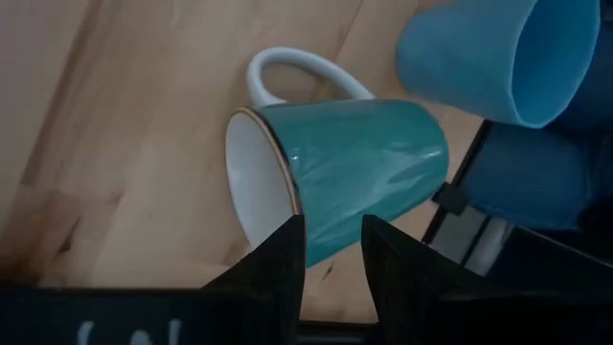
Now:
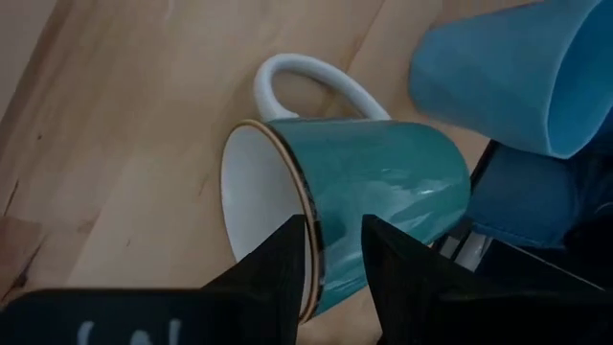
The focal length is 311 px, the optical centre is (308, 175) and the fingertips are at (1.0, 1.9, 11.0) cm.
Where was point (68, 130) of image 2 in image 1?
[96, 121]
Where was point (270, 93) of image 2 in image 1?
[260, 83]
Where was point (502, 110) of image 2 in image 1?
[474, 86]
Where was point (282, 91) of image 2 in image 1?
[272, 81]
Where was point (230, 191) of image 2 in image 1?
[234, 168]
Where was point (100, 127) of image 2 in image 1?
[121, 117]
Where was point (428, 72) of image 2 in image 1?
[411, 56]
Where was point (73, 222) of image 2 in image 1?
[105, 196]
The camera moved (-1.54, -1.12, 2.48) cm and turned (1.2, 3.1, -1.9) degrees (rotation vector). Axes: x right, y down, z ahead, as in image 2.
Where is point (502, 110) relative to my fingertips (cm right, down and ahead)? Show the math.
Match in image 1: (474, 86)
Lens distortion: small
With the camera's turn undone = (474, 86) rotated by (-1.2, -3.1, 1.9) degrees = (455, 100)
Parallax in x = 455 − 502 = -47 px
Pixels from centre = 455 − 308 = 147 px
Depth = (focal length × move right − pixels from centre × move ahead) / parallax = (311 × (-1.54) − 147 × 2.48) / (-47) = (-478.94 − 364.56) / (-47) = -843.5 / (-47) = 17.9 cm
Right of the camera = (x − centre x) × depth / focal length = (502 − 308) × 17.9 / 311 = 11.2 cm
Down from the camera = (y − centre y) × depth / focal length = (110 − 175) × 17.9 / 311 = -3.7 cm
Offset = (right, down, depth) − fingertips = (11.2, -3.7, 17.9) − (1.0, 1.9, 11.0) = (10.2, -5.6, 6.9) cm
Between the fingers? no
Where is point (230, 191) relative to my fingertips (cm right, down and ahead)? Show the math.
Match in image 1: (234, 168)
Lens distortion: small
With the camera's turn undone = (234, 168) rotated by (-1.2, -3.1, 1.9) degrees = (216, 172)
Parallax in y = 172 − 191 = -19 px
Pixels from centre = 172 − 175 = -3 px
Depth = (focal length × move down − pixels from centre × move ahead) / parallax = (311 × (-1.12) − (-3) × 2.48) / (-19) = (-348.32 − (-7.44)) / (-19) = -340.88 / (-19) = 17.9 cm
Right of the camera = (x − centre x) × depth / focal length = (230 − 308) × 17.9 / 311 = -4.5 cm
Down from the camera = (y − centre y) × depth / focal length = (191 − 175) × 17.9 / 311 = 0.9 cm
Offset = (right, down, depth) − fingertips = (-4.5, 0.9, 17.9) − (1.0, 1.9, 11.0) = (-5.5, -1.0, 6.9) cm
Between the fingers? no
